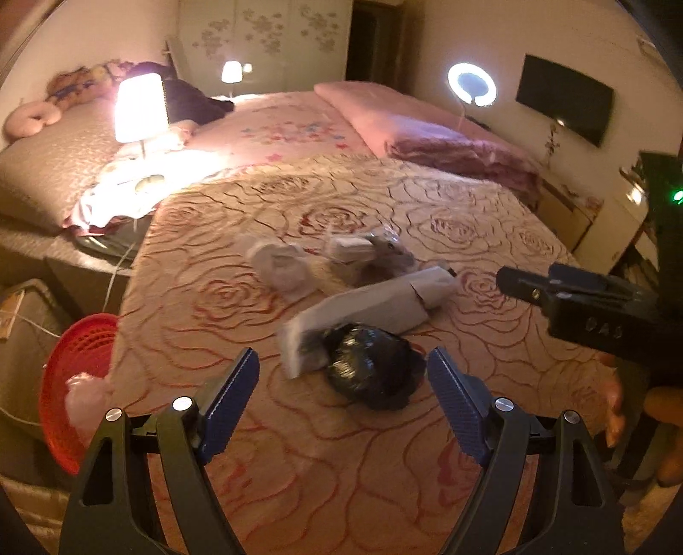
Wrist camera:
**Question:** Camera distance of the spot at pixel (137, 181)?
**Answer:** about 63.6 centimetres

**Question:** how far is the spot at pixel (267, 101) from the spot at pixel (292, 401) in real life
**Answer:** about 194.4 centimetres

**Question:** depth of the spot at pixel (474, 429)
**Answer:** about 6.5 centimetres

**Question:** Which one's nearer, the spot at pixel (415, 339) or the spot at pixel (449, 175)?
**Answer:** the spot at pixel (415, 339)

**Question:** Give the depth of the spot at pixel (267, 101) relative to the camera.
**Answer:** about 146.8 centimetres

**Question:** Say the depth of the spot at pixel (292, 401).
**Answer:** about 15.2 centimetres

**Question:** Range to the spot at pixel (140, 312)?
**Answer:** about 17.3 centimetres

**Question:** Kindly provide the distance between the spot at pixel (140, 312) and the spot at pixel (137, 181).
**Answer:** about 78.3 centimetres

